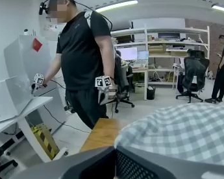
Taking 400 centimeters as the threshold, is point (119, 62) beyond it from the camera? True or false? false
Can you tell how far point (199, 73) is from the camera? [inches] 60.9
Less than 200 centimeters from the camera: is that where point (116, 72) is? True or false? true
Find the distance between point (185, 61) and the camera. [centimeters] 169.3
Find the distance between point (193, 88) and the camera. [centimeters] 164.6
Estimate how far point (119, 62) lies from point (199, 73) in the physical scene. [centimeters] 159.1
